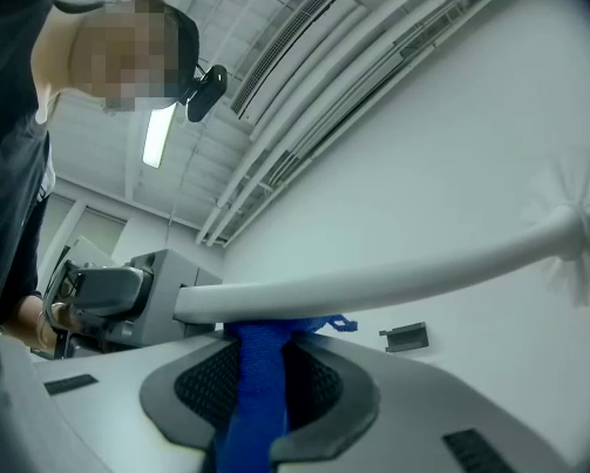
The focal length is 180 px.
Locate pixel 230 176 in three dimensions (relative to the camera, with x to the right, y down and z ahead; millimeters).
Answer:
(-776, -745, 2018)

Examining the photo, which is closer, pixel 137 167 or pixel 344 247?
pixel 344 247

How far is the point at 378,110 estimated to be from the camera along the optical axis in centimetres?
116.6

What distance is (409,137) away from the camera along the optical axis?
3.009 feet

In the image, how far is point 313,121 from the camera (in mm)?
1337

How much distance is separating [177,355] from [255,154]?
161.9 cm

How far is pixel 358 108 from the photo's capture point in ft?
4.223

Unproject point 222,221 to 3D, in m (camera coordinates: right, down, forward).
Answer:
(-0.924, -0.201, 2.129)

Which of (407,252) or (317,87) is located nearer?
(407,252)

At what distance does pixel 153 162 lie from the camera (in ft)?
4.434

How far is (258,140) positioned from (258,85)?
0.437 metres

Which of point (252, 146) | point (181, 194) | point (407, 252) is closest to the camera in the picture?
point (407, 252)

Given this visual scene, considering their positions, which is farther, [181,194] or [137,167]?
[181,194]

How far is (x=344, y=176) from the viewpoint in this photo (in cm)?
125.3

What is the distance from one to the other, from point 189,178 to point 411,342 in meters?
2.504

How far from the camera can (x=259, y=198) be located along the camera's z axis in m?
2.296

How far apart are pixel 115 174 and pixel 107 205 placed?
1.620 feet

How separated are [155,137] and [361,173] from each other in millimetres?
1730

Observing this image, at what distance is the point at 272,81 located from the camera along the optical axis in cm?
109.0

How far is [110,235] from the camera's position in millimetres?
1640

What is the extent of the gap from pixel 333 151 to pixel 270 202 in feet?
2.934

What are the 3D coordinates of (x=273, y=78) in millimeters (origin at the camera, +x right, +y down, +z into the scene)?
(-113, -1187, 1067)

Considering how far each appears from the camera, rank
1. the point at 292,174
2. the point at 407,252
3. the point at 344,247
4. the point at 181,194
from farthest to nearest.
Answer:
the point at 181,194, the point at 292,174, the point at 344,247, the point at 407,252
